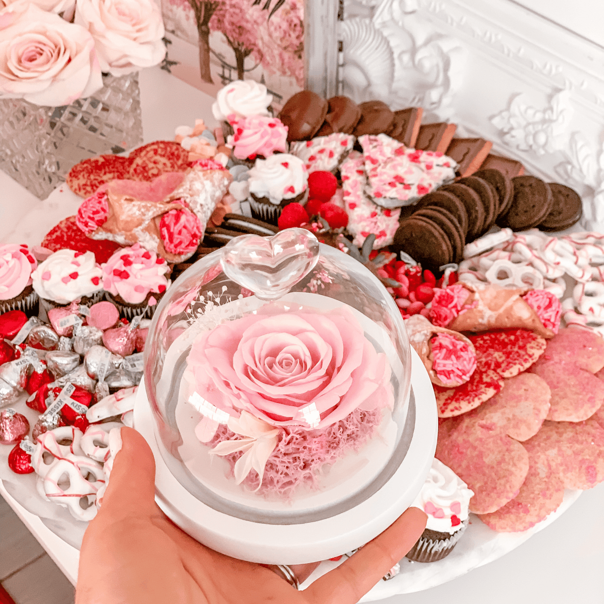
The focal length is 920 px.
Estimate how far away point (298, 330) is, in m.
0.411
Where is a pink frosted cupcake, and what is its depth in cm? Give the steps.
Pixel: (135, 280)
Edge pixels: (134, 316), (135, 243)
Span in pixels = sqrt((135 - 134)^2 + (316 - 243)^2) = 73 px
Physical span: about 4.4 cm
Depth = focal length * physical span / span in pixels = 920 * 4.4 / 73 = 55.5 cm
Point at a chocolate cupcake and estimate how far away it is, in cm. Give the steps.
Pixel: (441, 513)
Edge pixels: (432, 561), (450, 469)
Span in pixels = sqrt((450 - 432)^2 + (561 - 469)^2) = 94 px
Physical span: about 4.9 cm
Depth = focal length * physical span / span in pixels = 920 * 4.9 / 94 = 48.0 cm
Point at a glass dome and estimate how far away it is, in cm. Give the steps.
Pixel: (279, 381)
Edge pixels: (250, 236), (309, 519)
Span in pixels = sqrt((309 - 250)^2 + (519 - 236)^2) = 289 px
Physical span: about 13.1 cm
Depth = focal length * physical span / span in pixels = 920 * 13.1 / 289 = 41.7 cm
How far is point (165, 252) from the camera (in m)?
0.576
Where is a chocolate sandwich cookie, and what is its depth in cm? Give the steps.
Pixel: (423, 243)
Edge pixels: (399, 226), (451, 261)
Span in pixels = sqrt((451 - 399)^2 + (261 - 226)^2) = 63 px
Physical span: about 4.0 cm
Depth = focal length * physical span / span in pixels = 920 * 4.0 / 63 = 58.4 cm
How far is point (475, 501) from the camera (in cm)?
49.0
